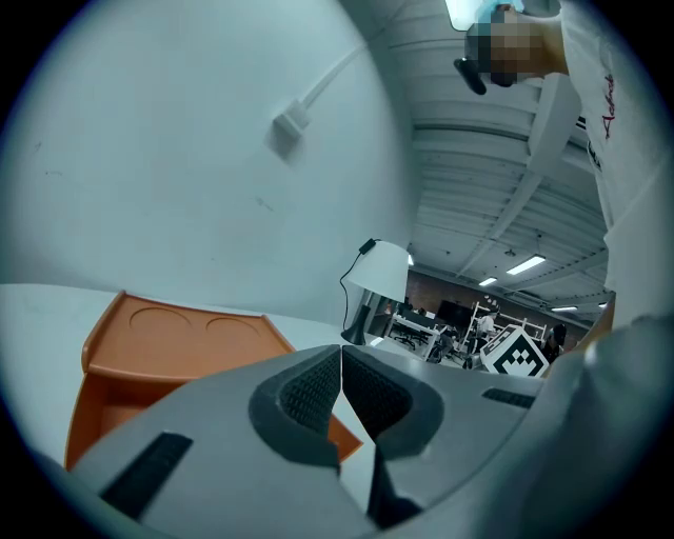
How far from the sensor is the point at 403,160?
3.872 feet

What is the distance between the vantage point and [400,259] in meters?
0.499

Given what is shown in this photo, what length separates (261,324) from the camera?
26.6cm

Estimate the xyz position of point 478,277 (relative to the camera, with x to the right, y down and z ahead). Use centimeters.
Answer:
(431.1, 31.4, 402.9)

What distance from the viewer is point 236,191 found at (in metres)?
0.338

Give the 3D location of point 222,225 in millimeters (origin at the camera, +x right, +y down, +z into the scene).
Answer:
(-292, -104, 338)

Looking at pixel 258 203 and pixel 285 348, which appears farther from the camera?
pixel 258 203

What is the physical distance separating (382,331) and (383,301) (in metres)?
0.590

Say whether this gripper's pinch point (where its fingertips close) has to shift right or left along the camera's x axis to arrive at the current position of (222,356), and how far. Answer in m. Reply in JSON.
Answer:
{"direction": "left", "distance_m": 0.147}

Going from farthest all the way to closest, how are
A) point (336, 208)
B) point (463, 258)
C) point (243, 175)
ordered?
point (463, 258)
point (336, 208)
point (243, 175)

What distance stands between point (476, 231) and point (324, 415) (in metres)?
3.567

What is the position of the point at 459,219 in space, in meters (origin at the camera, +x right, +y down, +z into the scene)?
(2.132, -0.854, 2.384)

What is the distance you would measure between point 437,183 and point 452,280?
360.1 centimetres

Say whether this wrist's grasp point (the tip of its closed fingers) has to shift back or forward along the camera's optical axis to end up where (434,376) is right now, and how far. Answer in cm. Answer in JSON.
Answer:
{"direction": "back", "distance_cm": 5.3}

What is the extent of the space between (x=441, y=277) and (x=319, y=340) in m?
4.983

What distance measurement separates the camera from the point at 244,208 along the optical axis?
0.373 meters

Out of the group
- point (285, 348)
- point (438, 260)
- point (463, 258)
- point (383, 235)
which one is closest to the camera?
point (285, 348)

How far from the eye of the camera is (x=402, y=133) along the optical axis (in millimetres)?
1034

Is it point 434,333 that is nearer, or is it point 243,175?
point 243,175

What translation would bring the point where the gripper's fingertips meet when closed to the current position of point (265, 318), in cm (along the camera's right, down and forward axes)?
(-14.9, 4.4, 17.0)

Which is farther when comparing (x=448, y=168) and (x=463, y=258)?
(x=463, y=258)

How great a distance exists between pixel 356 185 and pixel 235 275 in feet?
2.188

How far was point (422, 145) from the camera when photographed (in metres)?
1.233

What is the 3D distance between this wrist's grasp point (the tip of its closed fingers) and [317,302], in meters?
0.673

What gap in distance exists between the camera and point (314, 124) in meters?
0.437

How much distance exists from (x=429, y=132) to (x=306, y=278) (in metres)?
1.798

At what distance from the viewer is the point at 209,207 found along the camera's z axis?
0.299 metres
